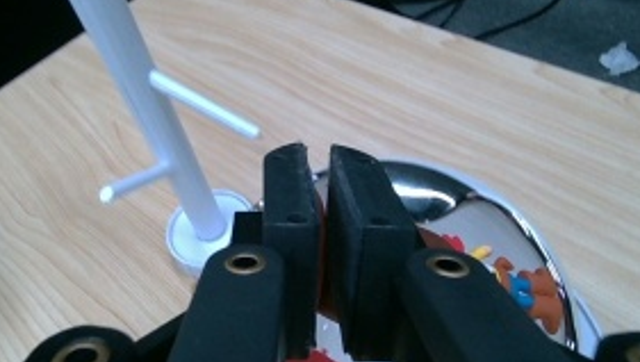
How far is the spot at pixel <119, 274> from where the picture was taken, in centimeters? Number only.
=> 31.1
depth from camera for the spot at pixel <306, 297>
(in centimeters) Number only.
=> 8.3
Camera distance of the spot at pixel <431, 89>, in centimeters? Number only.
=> 37.7
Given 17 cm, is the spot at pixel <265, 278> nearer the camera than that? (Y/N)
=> Y
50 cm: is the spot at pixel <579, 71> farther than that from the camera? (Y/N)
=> Y
